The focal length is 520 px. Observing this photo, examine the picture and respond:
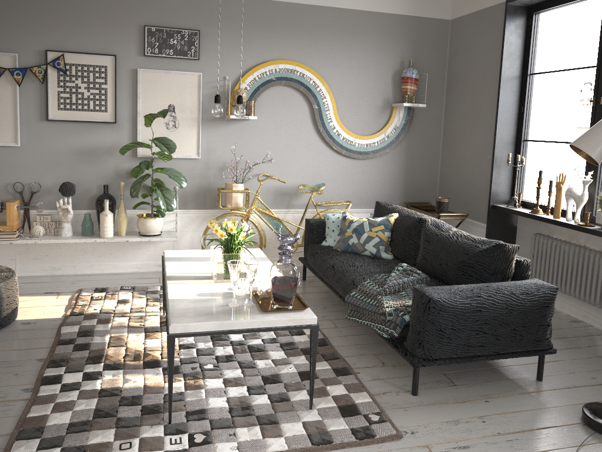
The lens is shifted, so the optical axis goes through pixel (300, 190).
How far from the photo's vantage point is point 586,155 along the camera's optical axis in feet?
8.44

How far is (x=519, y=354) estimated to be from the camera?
2.95 m

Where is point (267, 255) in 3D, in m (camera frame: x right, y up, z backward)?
(-0.34, -0.66, -5.30)

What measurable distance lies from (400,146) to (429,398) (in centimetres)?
318

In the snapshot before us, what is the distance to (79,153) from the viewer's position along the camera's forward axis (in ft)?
15.4

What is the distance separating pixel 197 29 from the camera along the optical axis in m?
4.84

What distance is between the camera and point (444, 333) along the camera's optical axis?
2.76m

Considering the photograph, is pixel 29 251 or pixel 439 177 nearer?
pixel 29 251

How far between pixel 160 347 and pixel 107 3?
3064mm

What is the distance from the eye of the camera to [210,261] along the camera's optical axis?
3499 millimetres

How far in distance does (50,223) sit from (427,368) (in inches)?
134

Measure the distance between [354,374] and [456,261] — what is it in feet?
3.17

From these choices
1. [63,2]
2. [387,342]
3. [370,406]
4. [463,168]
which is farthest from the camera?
[463,168]

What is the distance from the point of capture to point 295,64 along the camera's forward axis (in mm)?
5091

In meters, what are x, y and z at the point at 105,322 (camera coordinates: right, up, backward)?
(-1.36, -0.92, -3.63)

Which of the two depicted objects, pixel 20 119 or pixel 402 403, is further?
pixel 20 119

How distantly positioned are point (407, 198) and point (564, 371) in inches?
106

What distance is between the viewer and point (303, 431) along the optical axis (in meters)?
2.44

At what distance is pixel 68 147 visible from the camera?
15.3 ft

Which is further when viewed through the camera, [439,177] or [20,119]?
[439,177]

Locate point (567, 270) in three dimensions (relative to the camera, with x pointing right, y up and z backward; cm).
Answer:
(216, -65, -421)

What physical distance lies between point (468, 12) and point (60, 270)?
464 cm

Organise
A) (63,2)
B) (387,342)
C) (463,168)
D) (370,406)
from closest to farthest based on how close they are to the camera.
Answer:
(370,406) → (387,342) → (63,2) → (463,168)
